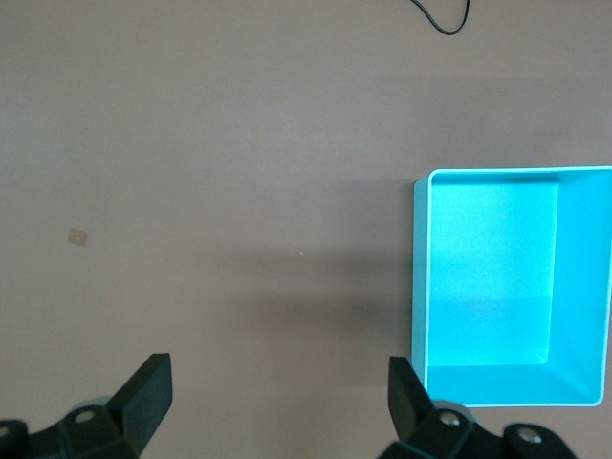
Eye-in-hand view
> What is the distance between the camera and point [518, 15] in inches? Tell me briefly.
Measured from the camera, point [518, 15] is 21.2 in away.
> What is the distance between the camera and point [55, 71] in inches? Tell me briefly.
Measured from the camera, point [55, 71] is 21.9 in away.
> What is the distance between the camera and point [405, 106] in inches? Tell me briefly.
Measured from the camera, point [405, 106] is 21.9 in away.
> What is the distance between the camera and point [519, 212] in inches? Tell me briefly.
Measured from the camera, point [519, 212] is 22.2 in away.
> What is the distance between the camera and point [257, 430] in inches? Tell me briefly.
Measured from the camera, point [257, 430] is 24.1 in away.
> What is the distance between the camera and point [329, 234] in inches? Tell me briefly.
Measured from the camera, point [329, 234] is 22.7 in away.
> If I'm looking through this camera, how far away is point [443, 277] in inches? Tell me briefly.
The depth at point [443, 277] is 22.7 in.
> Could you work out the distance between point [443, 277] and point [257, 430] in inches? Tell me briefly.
From point [443, 277] to point [257, 430] it is 15.5 in.
